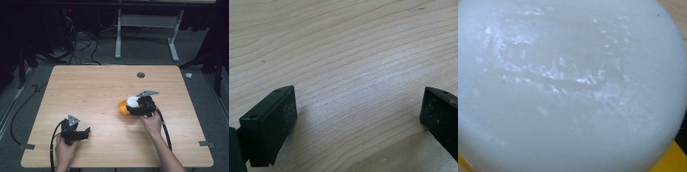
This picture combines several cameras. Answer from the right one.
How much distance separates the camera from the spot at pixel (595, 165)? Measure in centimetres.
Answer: 6.8 centimetres.
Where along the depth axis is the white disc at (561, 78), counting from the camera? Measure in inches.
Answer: 2.8 inches.
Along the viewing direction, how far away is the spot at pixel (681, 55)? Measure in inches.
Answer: 3.2 inches.
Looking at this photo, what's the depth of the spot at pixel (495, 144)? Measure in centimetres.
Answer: 6.7 centimetres.
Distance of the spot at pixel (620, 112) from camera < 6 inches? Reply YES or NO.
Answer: YES.
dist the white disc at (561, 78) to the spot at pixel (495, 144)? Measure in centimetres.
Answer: 2.0 centimetres.
